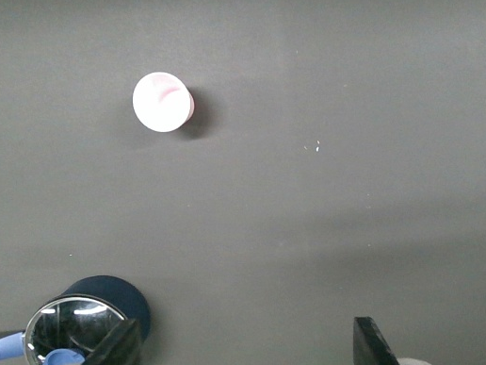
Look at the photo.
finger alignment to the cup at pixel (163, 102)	14 cm to the left and 17 cm up
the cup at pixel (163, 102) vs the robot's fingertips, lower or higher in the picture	higher
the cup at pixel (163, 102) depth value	50 cm
